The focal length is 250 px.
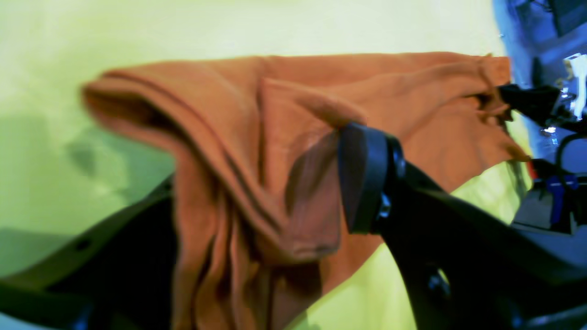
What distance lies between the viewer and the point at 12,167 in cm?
9.3

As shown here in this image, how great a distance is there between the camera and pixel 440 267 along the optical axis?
67mm

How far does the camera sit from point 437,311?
0.222 ft
